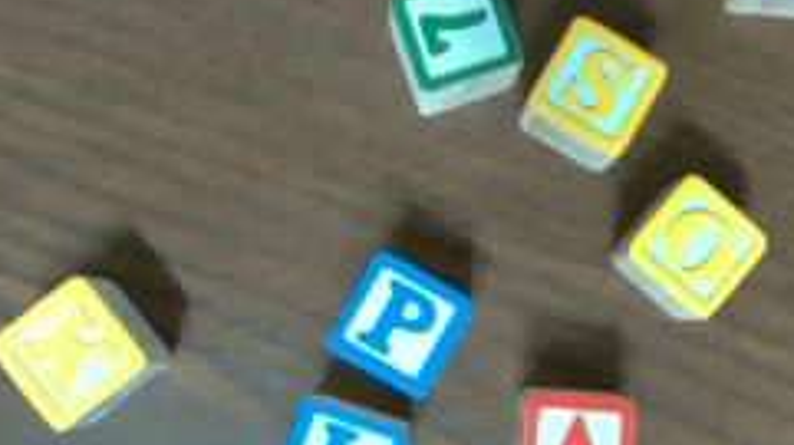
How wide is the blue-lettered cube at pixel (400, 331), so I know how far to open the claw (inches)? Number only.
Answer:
1
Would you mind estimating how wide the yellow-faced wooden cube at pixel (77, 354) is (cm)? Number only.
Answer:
3
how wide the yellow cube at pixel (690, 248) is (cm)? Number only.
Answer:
3
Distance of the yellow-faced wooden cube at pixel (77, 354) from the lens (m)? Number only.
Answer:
0.28
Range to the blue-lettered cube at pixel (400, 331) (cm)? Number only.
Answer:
29
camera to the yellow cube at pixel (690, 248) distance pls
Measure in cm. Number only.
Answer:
29
